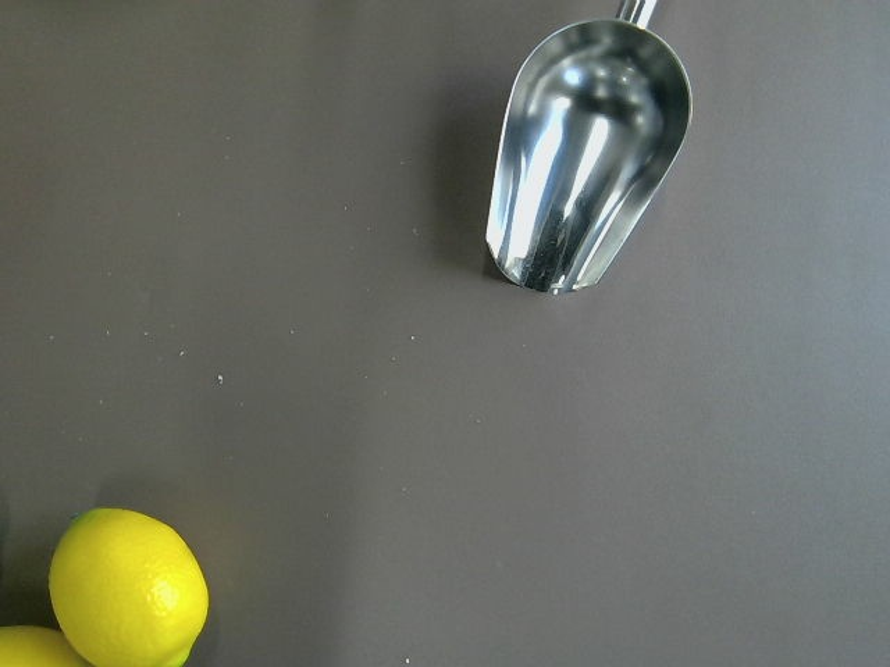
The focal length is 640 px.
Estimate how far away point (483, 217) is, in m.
0.382
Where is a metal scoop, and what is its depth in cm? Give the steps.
Location: (598, 117)
Edges: (505, 119), (670, 166)
Apparent size = √((670 − 505)² + (166 − 119)²) = 172 px
Physical size ≈ 9.4 cm
Depth = focal length × physical size / apparent size = 640 × 9.4 / 172 = 35.0 cm
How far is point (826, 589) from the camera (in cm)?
36.4
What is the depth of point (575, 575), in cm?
36.4
